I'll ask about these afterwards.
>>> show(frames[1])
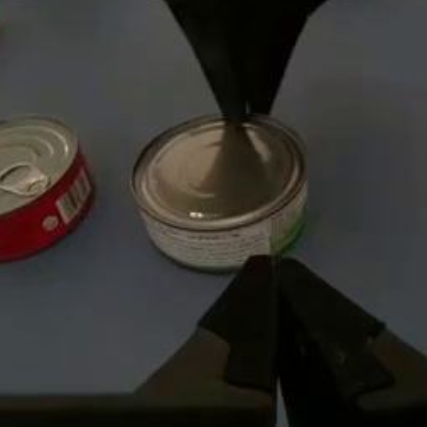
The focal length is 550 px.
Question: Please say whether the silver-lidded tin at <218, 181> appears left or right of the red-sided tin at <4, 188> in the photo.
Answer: right

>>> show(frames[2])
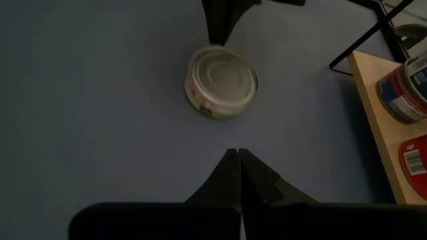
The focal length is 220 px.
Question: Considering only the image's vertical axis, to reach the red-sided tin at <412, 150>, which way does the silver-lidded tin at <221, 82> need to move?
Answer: down

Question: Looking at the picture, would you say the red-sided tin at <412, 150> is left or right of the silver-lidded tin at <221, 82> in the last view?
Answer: right

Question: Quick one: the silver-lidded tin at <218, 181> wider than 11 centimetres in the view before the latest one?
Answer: no

